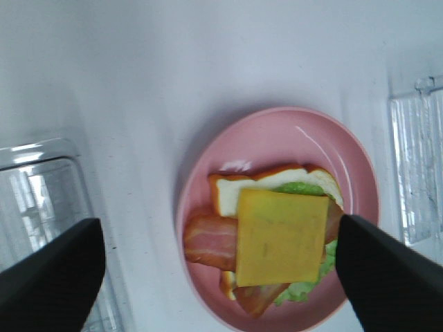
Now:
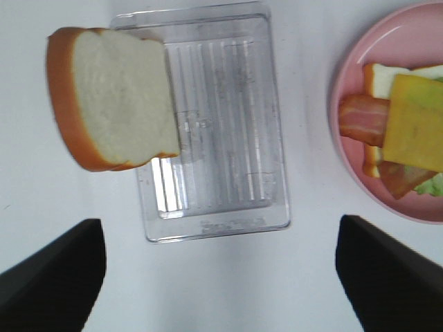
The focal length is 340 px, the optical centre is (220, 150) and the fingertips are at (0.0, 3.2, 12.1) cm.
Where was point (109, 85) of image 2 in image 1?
out of view
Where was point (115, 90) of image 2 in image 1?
out of view
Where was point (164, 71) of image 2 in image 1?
out of view
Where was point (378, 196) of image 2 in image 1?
[233, 323]
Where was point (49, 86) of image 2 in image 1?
out of view
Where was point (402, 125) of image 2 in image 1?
[252, 245]
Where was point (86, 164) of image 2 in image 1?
out of view
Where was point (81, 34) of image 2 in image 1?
out of view
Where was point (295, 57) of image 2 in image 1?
[128, 175]
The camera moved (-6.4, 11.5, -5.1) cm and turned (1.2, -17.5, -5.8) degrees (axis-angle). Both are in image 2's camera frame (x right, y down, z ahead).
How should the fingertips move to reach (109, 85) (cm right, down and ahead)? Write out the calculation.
In image 1: out of view, so can't triangulate
Depth by eye ≈ 22.9 cm
Right of the camera = (x − centre x) × depth ÷ focal length = (109 − 220) × 22.9 ÷ 340 = -7.5 cm
Down from the camera = (y − centre y) × depth ÷ focal length = (85 − 150) × 22.9 ÷ 340 = -4.4 cm
From the fingertips = (right, down, depth) − fingertips = (-7.5, -4.4, 22.9) − (0.0, 3.2, 12.1) = (-7.5, -7.6, 10.8) cm
Between the fingers? no
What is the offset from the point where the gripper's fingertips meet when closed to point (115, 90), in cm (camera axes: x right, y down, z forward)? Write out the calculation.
In image 1: out of view, so can't triangulate
Depth by eye ≈ 23.5 cm
Right of the camera = (x − centre x) × depth ÷ focal length = (115 − 220) × 23.5 ÷ 340 = -7.3 cm
Down from the camera = (y − centre y) × depth ÷ focal length = (90 − 150) × 23.5 ÷ 340 = -4.1 cm
From the fingertips = (right, down, depth) − fingertips = (-7.3, -4.1, 23.5) − (0.0, 3.2, 12.1) = (-7.3, -7.3, 11.4) cm
Between the fingers? no
